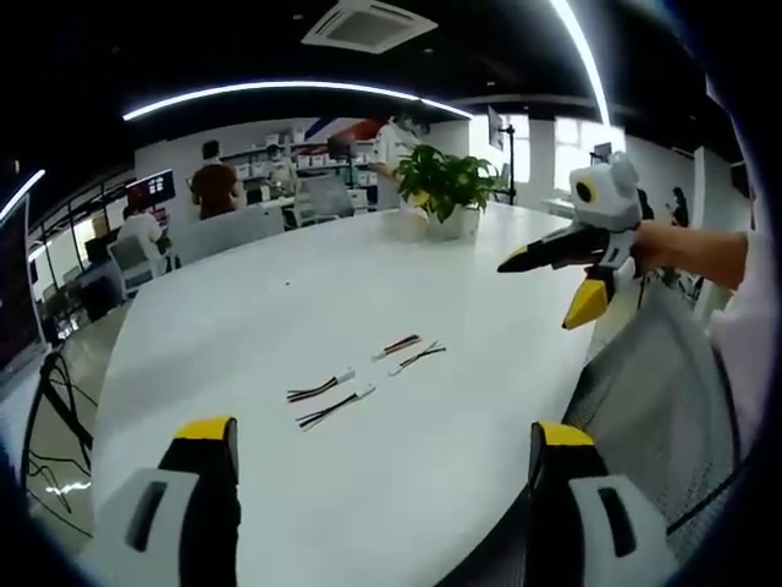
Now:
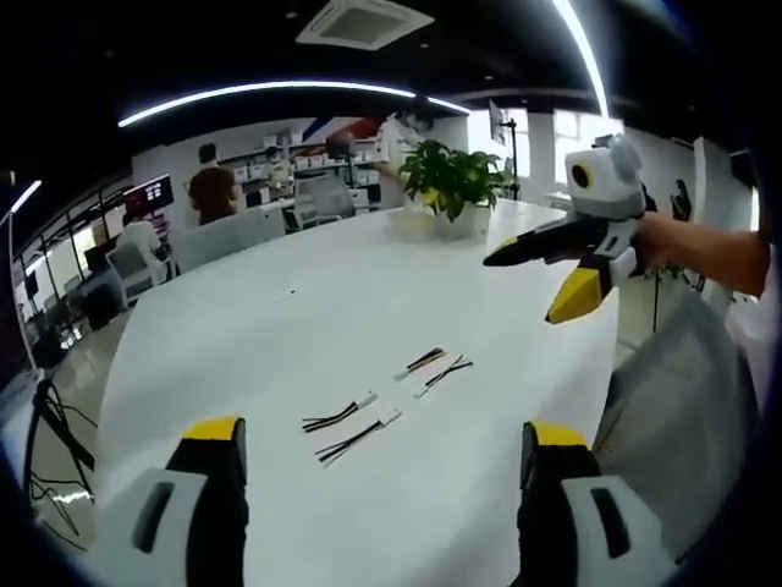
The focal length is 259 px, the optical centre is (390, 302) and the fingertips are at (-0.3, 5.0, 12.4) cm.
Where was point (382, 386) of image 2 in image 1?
[360, 365]
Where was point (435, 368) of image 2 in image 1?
[411, 352]
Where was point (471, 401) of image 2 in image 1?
[441, 381]
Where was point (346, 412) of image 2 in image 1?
[326, 386]
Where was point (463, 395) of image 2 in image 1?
[437, 376]
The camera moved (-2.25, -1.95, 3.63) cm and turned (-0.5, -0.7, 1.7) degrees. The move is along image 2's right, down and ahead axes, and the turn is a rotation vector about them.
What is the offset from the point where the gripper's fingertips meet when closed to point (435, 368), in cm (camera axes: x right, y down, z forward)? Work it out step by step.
Same point in image 1: (411, 352)
Lens distortion: too large to triangulate
Depth by eye ≈ 32.4 cm
Right of the camera ≈ 5.8 cm
Down from the camera ≈ 8.5 cm
Offset = (right, down, depth) - fingertips = (5.8, 8.5, 32.4) - (-0.3, 5.0, 12.4) = (6.1, 3.5, 20.0) cm
Between the fingers? no
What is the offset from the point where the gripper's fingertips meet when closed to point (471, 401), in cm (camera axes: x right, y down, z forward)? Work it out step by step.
Same point in image 1: (441, 381)
Lens distortion: too large to triangulate
Depth by eye ≈ 27.0 cm
Right of the camera ≈ 9.2 cm
Down from the camera ≈ 11.3 cm
Offset = (right, down, depth) - fingertips = (9.2, 11.3, 27.0) - (-0.3, 5.0, 12.4) = (9.5, 6.3, 14.6) cm
Between the fingers? no
